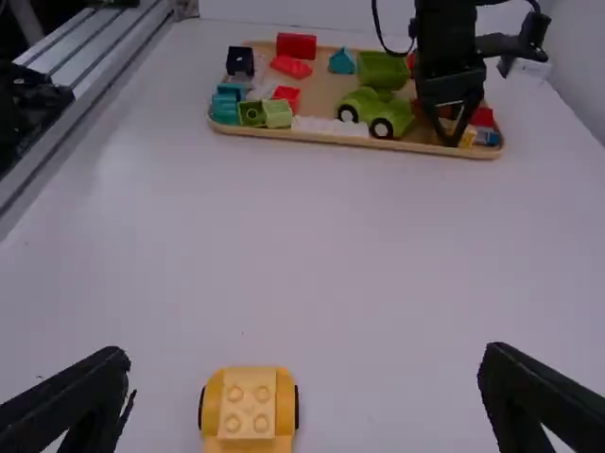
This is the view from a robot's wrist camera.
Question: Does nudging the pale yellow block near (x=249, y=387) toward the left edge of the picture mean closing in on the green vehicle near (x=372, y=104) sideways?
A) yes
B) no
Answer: B

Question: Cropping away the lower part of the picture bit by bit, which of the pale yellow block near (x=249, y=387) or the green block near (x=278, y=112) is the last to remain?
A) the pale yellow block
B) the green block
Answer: B

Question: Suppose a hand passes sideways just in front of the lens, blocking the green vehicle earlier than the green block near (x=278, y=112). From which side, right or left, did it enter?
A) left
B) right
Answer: B

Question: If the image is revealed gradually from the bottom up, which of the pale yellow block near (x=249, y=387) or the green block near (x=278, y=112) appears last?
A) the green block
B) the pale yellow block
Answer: A

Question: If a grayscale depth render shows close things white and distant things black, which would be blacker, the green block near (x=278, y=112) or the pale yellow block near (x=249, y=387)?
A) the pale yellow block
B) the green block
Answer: B

